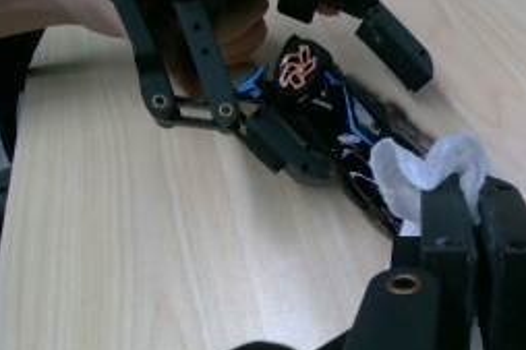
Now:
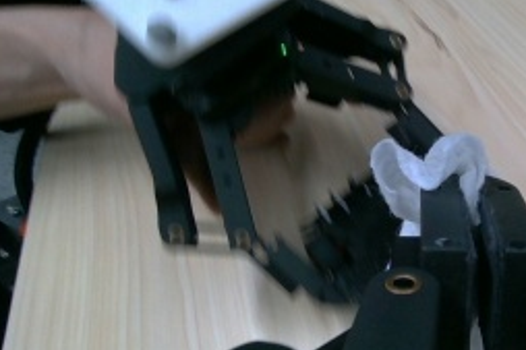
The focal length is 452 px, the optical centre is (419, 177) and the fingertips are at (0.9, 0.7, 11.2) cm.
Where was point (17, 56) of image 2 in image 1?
out of view
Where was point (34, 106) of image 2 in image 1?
[16, 31]
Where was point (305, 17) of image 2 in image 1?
out of view
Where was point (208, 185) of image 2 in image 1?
[187, 69]
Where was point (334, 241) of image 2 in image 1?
[318, 125]
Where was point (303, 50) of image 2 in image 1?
out of view
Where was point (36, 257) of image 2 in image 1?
[26, 174]
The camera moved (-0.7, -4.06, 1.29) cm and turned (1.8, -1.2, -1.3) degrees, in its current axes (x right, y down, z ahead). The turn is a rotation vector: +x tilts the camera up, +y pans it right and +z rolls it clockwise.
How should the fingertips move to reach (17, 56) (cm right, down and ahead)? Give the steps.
Same point in image 1: out of view, so can't triangulate
Depth ≈ 21.8 cm
Right of the camera ≈ -19.6 cm
Down from the camera ≈ -5.9 cm
From the fingertips = (right, down, depth) − fingertips = (-19.6, -5.9, 21.8) − (0.9, 0.7, 11.2) = (-20.5, -6.6, 10.6) cm
Between the fingers? no
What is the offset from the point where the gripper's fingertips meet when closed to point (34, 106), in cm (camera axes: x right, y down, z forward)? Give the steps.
Same point in image 1: (16, 31)
Lens distortion: small
With the camera's turn undone = (16, 31) rotated by (-1.8, 1.2, 1.3) degrees = (40, 40)
Shift in y = 40 − 106 = -66 px
Pixels from centre = 40 − 177 = -137 px
Depth = (focal length × move down − pixels from centre × move ahead) ÷ shift = (452 × (-4.06) − (-137) × 1.29) ÷ (-66) = (-1835.12 − (-176.73)) ÷ (-66) = -1658.39 ÷ (-66) = 25.1 cm
Right of the camera ≈ -21.6 cm
Down from the camera ≈ -4.0 cm
From the fingertips = (right, down, depth) − fingertips = (-21.6, -4.0, 25.1) − (0.9, 0.7, 11.2) = (-22.5, -4.7, 13.9) cm
Between the fingers? no
